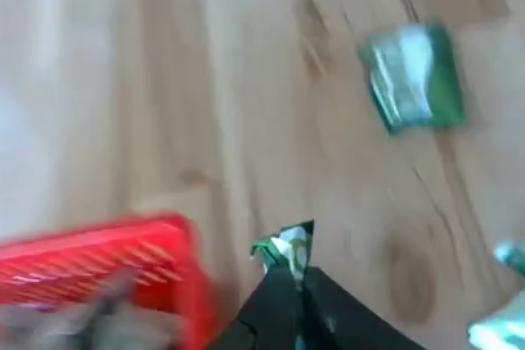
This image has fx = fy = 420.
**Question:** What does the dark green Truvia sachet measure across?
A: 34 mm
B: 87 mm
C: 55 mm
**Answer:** A: 34 mm

